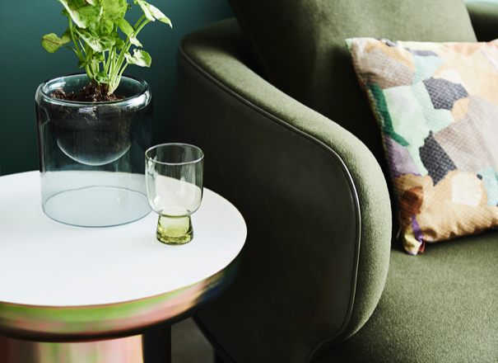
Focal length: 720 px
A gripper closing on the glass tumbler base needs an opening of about 46 millimeters.
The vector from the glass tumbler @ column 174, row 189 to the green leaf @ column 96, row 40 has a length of 207 millimeters.
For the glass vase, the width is 149 millimeters.
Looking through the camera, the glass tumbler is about 907 millimeters away.
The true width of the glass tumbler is 71 millimeters.
